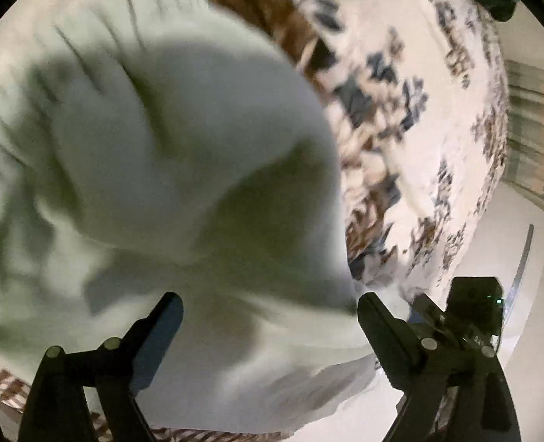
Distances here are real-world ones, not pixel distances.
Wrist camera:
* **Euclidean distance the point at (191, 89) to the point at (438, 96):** 37.2 centimetres
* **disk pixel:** not in frame
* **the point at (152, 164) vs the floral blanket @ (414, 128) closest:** the point at (152, 164)
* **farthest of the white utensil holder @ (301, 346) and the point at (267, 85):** white utensil holder not found
